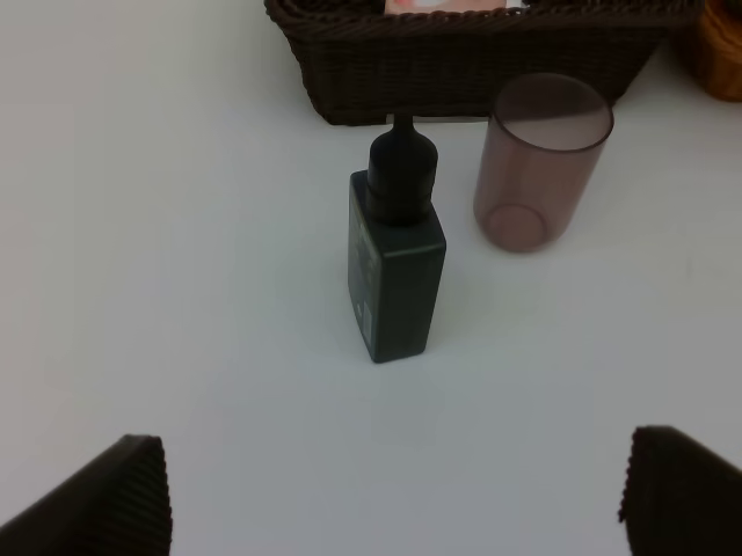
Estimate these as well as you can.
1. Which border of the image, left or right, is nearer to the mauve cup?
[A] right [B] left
A
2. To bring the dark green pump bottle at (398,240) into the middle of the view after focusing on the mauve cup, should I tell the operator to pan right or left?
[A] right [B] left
B
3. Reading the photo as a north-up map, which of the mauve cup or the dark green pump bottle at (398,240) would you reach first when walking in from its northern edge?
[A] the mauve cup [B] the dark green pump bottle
A
